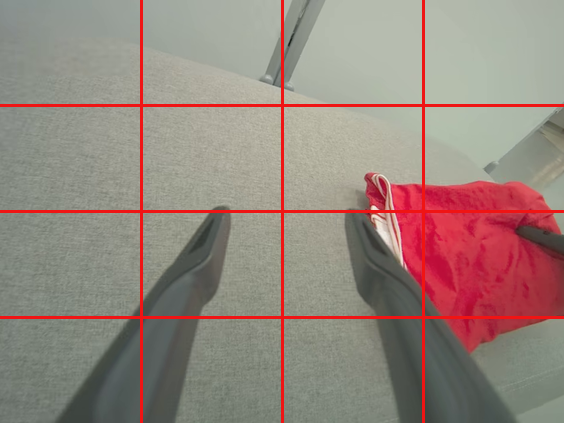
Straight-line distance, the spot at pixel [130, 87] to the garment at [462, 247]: 40.0 cm.
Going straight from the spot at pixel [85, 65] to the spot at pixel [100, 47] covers 5.9 cm.
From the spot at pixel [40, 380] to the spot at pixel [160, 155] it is 18.7 cm.
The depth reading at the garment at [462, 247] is 29.4 cm.
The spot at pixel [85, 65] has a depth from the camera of 31.2 cm.
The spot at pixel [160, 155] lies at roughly 26.7 cm from the camera.
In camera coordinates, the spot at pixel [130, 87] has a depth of 31.4 cm.
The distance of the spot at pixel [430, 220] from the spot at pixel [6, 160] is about 38.7 cm.
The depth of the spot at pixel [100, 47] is 35.1 cm.
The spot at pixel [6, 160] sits 20.8 cm from the camera.
